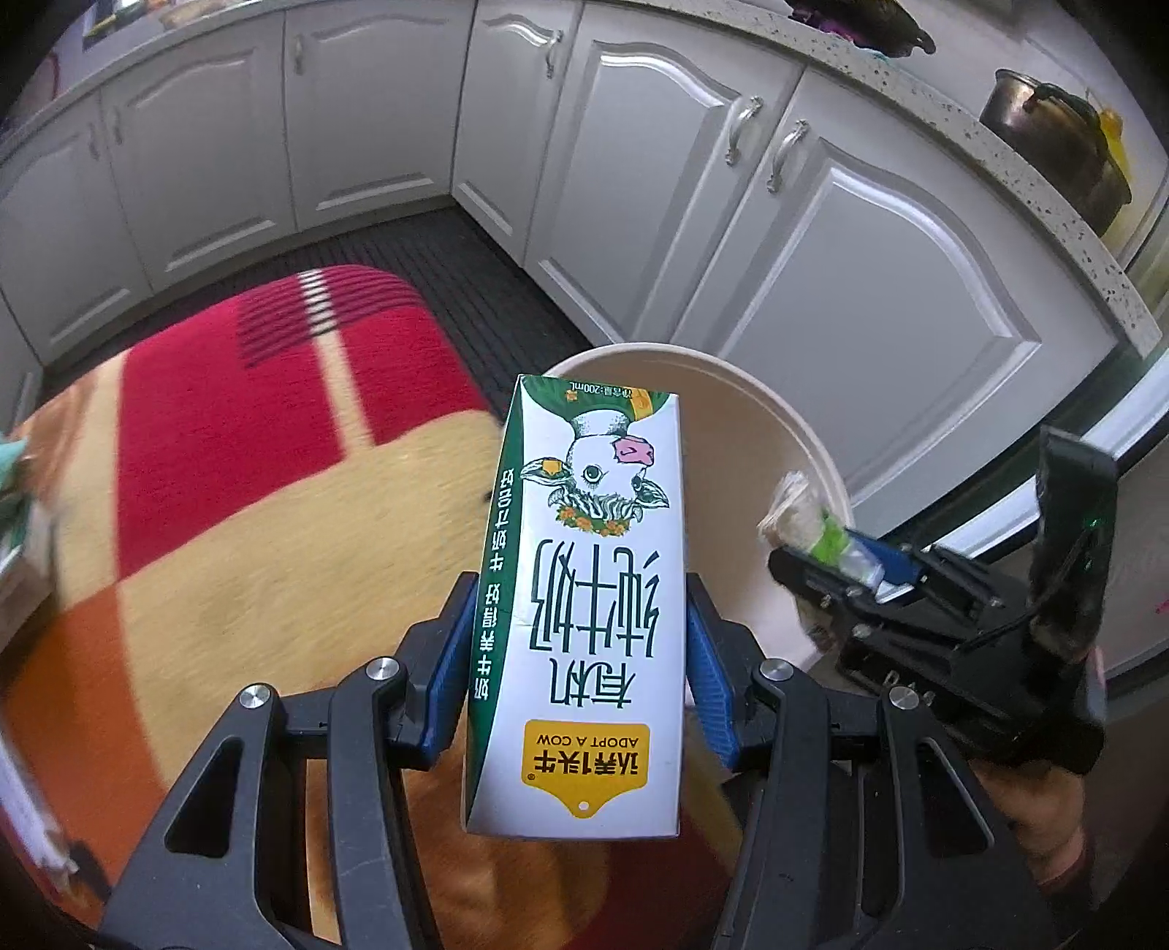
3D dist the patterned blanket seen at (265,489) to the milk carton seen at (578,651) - 14 centimeters
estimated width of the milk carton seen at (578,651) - 5 centimeters
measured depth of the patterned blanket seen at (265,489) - 15 centimeters
